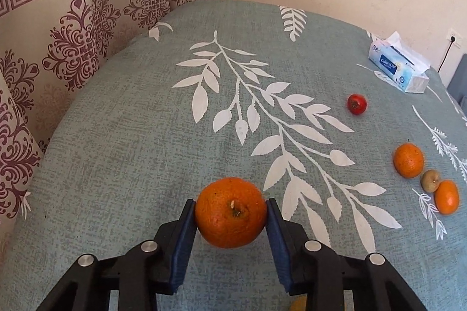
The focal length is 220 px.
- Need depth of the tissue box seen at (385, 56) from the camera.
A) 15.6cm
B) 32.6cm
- B
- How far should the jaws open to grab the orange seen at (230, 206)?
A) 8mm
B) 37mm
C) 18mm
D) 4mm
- B
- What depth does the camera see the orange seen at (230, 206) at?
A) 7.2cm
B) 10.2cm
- B
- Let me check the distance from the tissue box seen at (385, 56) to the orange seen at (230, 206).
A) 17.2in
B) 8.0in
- A
